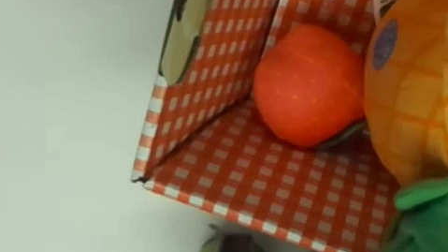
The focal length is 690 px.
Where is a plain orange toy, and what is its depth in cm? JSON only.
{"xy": [310, 70], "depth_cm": 30.3}
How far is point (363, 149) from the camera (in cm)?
34.4
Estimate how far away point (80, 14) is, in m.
0.36
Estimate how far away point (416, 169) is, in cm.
27.0
